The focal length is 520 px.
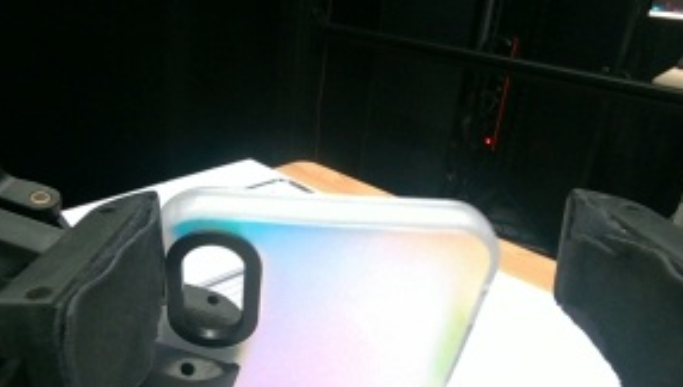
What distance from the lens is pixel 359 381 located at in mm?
123

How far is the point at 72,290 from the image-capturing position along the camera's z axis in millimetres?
61

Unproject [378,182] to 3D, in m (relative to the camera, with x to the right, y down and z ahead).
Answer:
(0.119, -0.036, 1.717)

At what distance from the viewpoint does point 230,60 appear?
1.19m

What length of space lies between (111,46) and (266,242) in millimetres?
977

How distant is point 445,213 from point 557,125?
1817mm

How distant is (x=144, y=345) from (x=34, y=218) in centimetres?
7.2

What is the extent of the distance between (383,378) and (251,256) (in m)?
0.04

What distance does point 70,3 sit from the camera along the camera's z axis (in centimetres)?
85.7

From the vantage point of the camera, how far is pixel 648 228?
8.0 cm

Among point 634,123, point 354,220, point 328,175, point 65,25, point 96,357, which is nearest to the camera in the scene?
point 96,357

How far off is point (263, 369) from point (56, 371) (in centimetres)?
6.5

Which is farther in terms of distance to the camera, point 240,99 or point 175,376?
point 240,99

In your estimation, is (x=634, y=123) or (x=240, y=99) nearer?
(x=240, y=99)

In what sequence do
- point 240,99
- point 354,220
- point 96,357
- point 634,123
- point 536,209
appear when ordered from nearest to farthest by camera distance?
point 96,357
point 354,220
point 240,99
point 634,123
point 536,209

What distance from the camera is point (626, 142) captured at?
160.8cm

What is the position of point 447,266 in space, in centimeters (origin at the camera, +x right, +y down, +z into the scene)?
(2.2, 1.5, 10.8)

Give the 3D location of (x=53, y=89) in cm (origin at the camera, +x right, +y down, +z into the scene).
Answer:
(-50.5, -18.2, 88.1)

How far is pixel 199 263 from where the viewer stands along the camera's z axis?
0.41 m

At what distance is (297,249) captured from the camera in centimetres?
10.5

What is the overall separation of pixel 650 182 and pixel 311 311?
5.700 feet

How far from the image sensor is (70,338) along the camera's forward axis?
0.06 metres

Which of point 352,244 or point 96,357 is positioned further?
point 352,244
